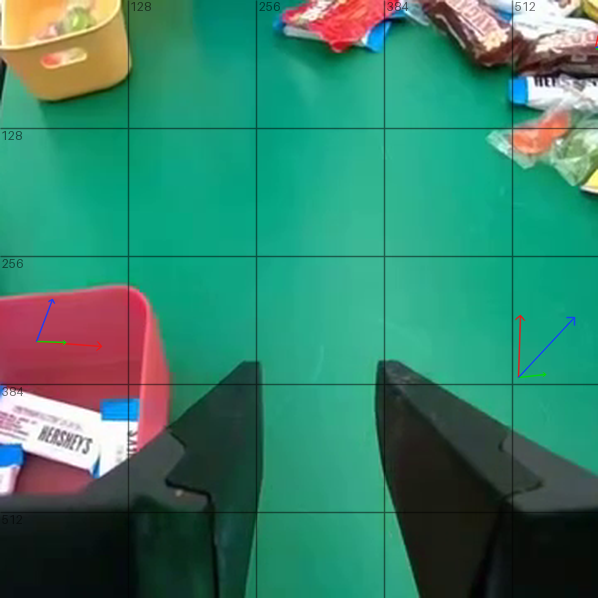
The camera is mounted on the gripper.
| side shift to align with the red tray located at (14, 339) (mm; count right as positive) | -152 |
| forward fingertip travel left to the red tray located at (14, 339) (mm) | 172 |
